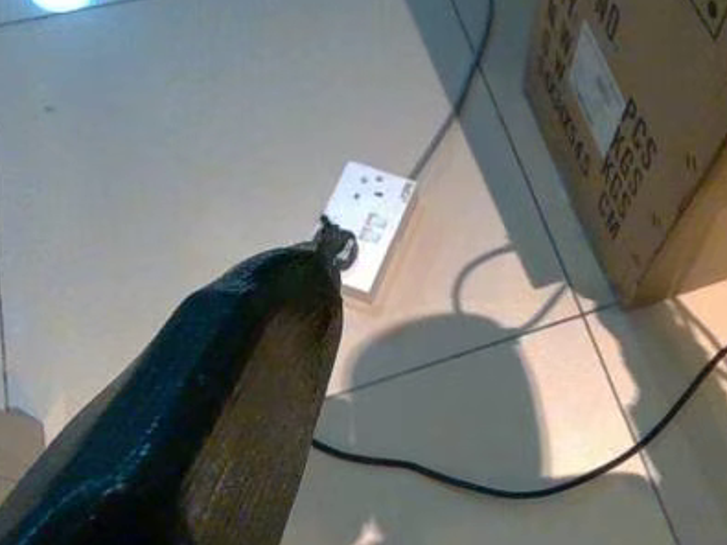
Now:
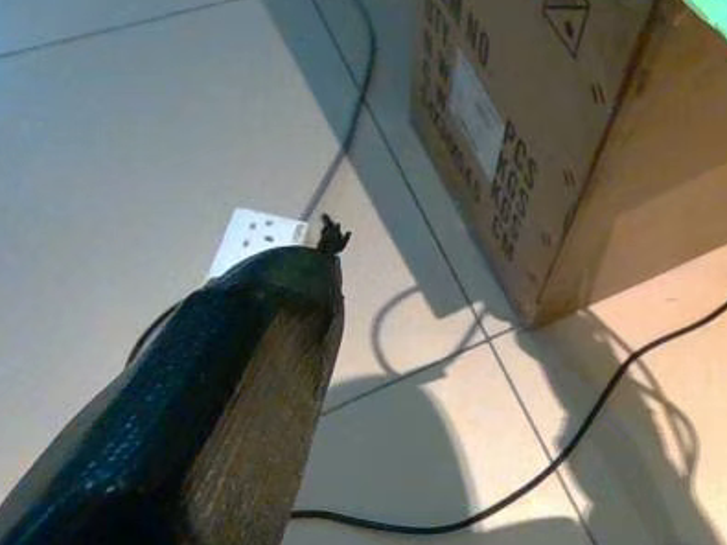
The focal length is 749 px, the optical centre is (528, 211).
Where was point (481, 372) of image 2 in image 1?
[572, 346]
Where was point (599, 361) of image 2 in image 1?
[693, 349]
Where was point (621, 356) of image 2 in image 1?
[714, 346]
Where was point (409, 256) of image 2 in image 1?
[510, 224]
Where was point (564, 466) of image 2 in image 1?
[647, 449]
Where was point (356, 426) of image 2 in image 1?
[447, 385]
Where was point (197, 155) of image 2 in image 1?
[315, 106]
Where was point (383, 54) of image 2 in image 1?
[500, 19]
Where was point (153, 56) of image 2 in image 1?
[280, 6]
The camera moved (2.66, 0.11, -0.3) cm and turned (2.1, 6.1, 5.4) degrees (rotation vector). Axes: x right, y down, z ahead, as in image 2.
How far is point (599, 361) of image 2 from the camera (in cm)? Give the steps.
Match in image 1: (693, 349)
Lens distortion: small
With the camera's turn undone = (693, 349) rotated by (-2.1, -6.1, -5.4) degrees = (625, 362)
Parallax in x = 625 - 599 = 26 px
Pixels from centre = 625 - 528 = 97 px
Depth = (focal length * move right - pixels from centre * move ahead) / parallax = (749 * 2.66 - 97 * (-0.3)) / 26 = (1992.34 - (-29.1)) / 26 = 2021.44 / 26 = 77.7 cm
